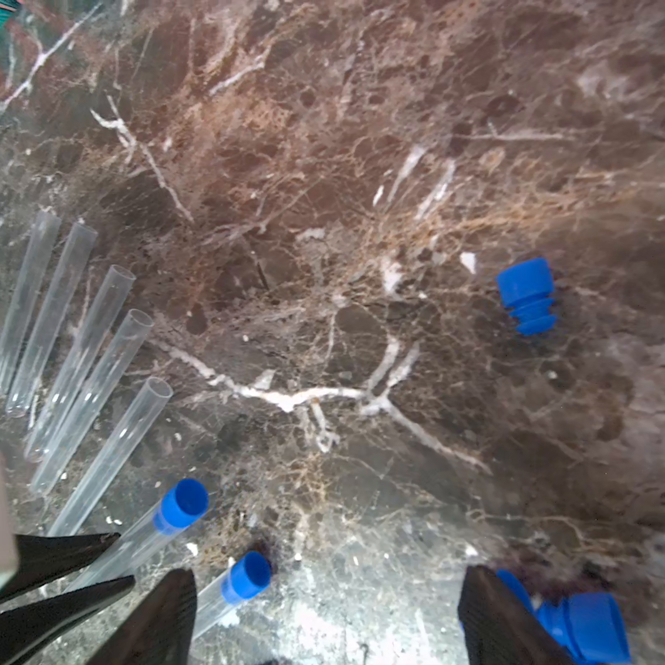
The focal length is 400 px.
> how far left right up down to get on the bright blue stopper at 524,282
right: 6 centimeters, up: 5 centimeters
> In your own frame, how far and which ways do you need to move to touch the tube at 82,238?
left: 17 centimeters, up: 4 centimeters, forward: 23 centimeters
> What's the along-axis gap between the gripper tips and the bright blue stopper at 524,282?
6 centimeters
